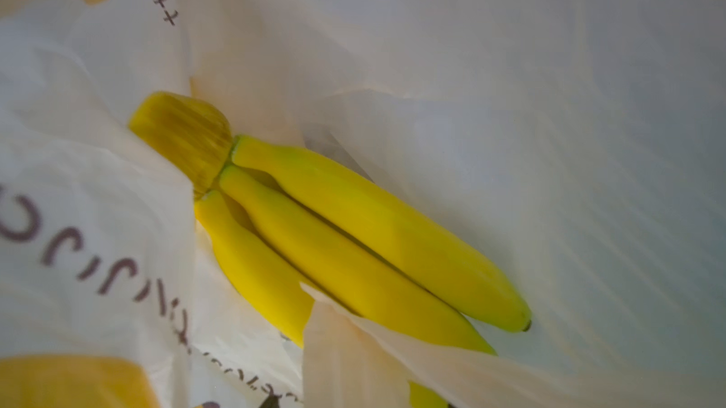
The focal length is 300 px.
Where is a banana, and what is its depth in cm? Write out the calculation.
Pixel: (428, 253)
Opposite edges: (248, 136), (530, 321)
Apparent size = √((530 − 248)² + (321 − 136)²) = 337 px
Real size ≈ 19.3 cm
Depth = focal length × real size ÷ apparent size = 300 × 19.3 ÷ 337 = 17.2 cm
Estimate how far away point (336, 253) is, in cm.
16.8
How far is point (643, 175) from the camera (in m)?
0.235
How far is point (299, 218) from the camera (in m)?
0.174
